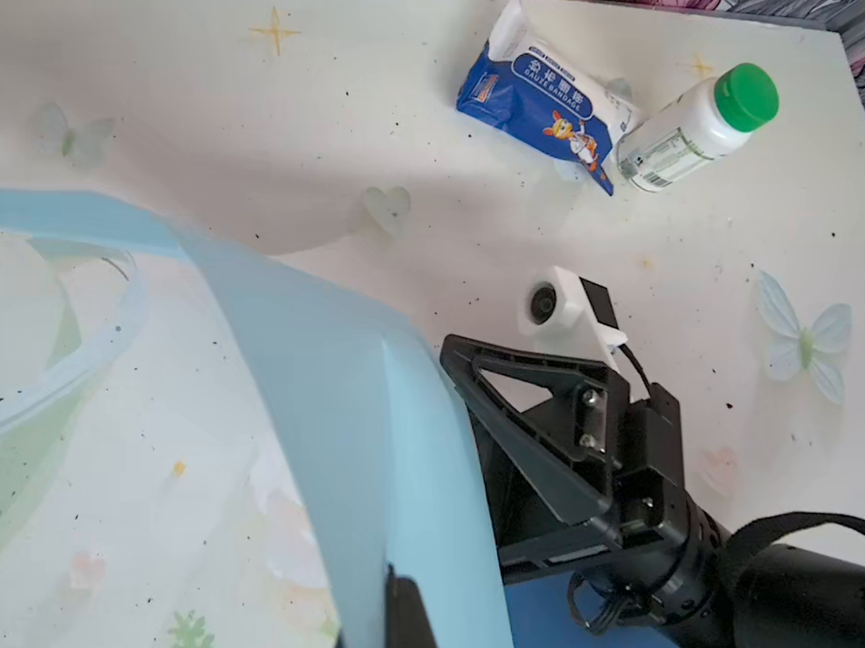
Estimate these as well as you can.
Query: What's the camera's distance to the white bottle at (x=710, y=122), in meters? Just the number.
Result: 0.405
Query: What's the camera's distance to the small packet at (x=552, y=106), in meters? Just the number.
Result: 0.430
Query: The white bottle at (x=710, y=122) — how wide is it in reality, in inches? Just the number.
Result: 1.8
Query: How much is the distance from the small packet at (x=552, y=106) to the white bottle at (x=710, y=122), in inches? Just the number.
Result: 4.1
